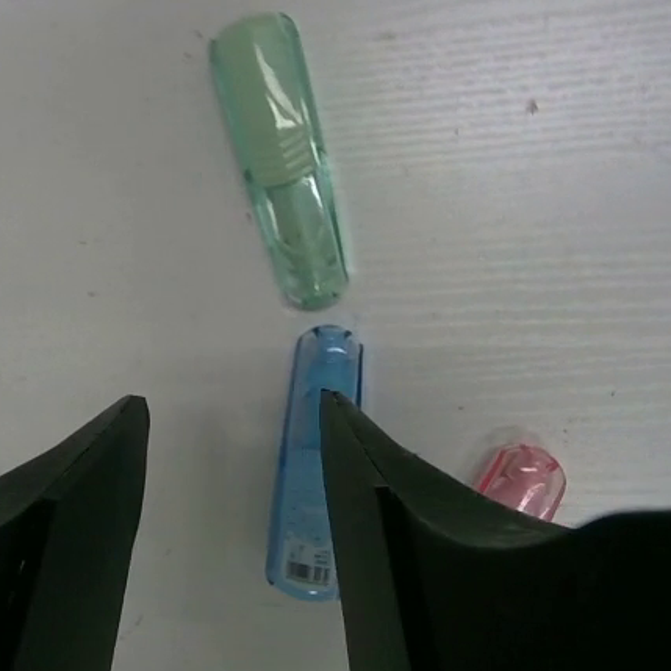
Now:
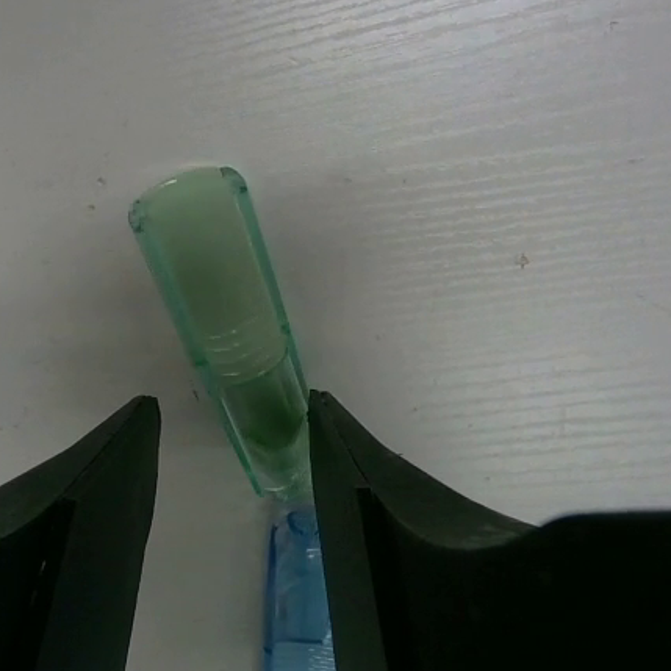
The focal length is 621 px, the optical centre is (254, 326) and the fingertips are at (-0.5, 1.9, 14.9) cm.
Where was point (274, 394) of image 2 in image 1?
[305, 201]
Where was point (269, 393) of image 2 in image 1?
[301, 199]
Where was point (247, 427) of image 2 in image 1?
[281, 232]
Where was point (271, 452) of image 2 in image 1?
[303, 254]
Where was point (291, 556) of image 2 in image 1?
[313, 356]
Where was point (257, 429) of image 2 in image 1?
[289, 234]
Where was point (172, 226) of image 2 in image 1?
[233, 57]
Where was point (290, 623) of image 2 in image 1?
[303, 426]
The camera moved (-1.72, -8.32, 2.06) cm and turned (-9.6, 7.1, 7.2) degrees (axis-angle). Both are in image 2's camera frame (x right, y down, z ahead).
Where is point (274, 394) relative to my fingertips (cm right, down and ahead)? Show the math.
In image 1: (305, 201)
Lens distortion: small
With the camera's turn undone = (305, 201) rotated by (9.6, -7.1, -7.2) degrees = (205, 87)
Parallax in y = 87 - 394 = -307 px
Pixels from centre = 87 - 326 = -239 px
Depth = (focal length * move down - pixels from centre * move ahead) / parallax = (621 * (-8.32) - (-239) * 2.06) / (-307) = (-5166.72 - (-492.34)) / (-307) = -4674.38 / (-307) = 15.2 cm
Right of the camera = (x - centre x) * depth / focal length = (274 - 254) * 15.2 / 621 = 0.5 cm
Down from the camera = (y - centre y) * depth / focal length = (394 - 326) * 15.2 / 621 = 1.7 cm
Offset = (right, down, depth) - fingertips = (0.5, 1.7, 15.2) - (-0.5, 1.9, 14.9) = (1.0, -0.2, 0.3) cm
Between the fingers? yes
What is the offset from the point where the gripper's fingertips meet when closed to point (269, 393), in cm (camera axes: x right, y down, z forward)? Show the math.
In image 1: (301, 199)
Lens distortion: small
With the camera's turn undone = (301, 199) rotated by (9.6, -7.1, -7.2) degrees = (200, 86)
Parallax in y = 86 - 393 = -307 px
Pixels from centre = 86 - 326 = -240 px
Depth = (focal length * move down - pixels from centre * move ahead) / parallax = (621 * (-8.32) - (-240) * 2.06) / (-307) = (-5166.72 - (-494.4)) / (-307) = -4672.32 / (-307) = 15.2 cm
Right of the camera = (x - centre x) * depth / focal length = (269 - 254) * 15.2 / 621 = 0.4 cm
Down from the camera = (y - centre y) * depth / focal length = (393 - 326) * 15.2 / 621 = 1.6 cm
Offset = (right, down, depth) - fingertips = (0.4, 1.6, 15.2) - (-0.5, 1.9, 14.9) = (0.9, -0.3, 0.3) cm
Between the fingers? yes
